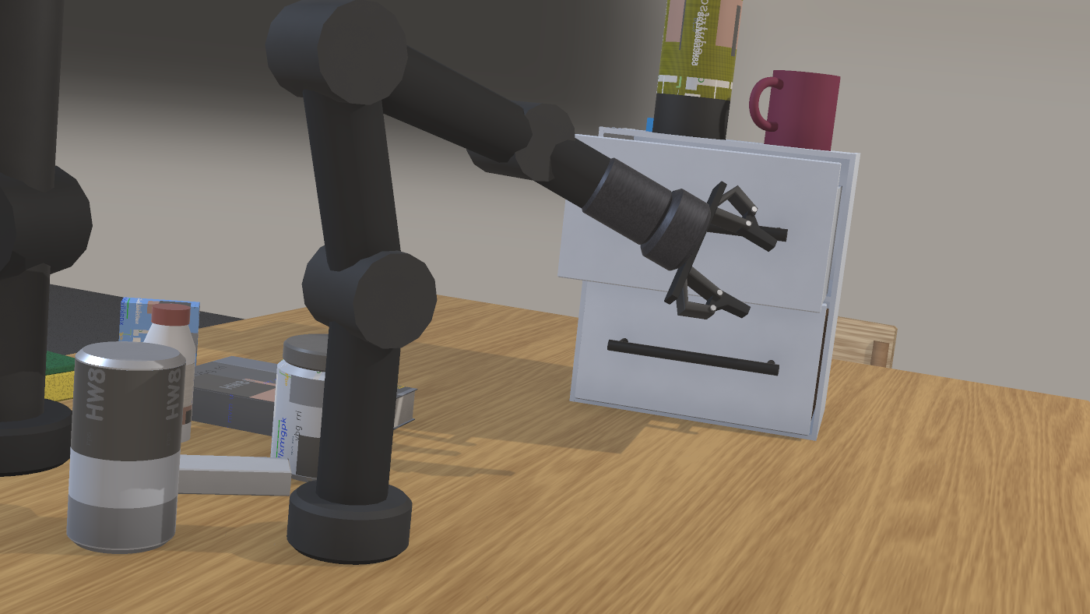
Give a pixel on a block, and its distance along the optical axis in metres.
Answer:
[234,475], 0.925 metres

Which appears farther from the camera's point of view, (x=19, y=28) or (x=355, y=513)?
(x=19, y=28)

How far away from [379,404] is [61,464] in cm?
28.9

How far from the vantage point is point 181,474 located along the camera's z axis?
0.915 metres

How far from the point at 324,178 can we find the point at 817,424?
2.192 ft

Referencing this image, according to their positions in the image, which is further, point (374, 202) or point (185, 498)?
point (185, 498)

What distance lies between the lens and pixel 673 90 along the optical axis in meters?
1.293

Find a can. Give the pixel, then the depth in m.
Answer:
(125,446), 0.780 m

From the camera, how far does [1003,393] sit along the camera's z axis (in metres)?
1.643

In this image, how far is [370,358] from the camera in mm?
810

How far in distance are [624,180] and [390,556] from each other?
1.180 feet

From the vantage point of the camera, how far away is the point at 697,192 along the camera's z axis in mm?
1142

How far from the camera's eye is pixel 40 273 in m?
0.930

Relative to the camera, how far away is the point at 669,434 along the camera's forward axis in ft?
4.086

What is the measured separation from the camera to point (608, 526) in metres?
0.947

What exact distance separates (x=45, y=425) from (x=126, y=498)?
0.600 ft

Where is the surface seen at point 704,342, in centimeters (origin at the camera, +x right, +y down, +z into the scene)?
(15.9, 3.5, 128.7)

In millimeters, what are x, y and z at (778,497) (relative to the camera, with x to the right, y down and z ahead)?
(194, 158, 1069)

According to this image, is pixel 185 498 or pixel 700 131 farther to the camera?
pixel 700 131
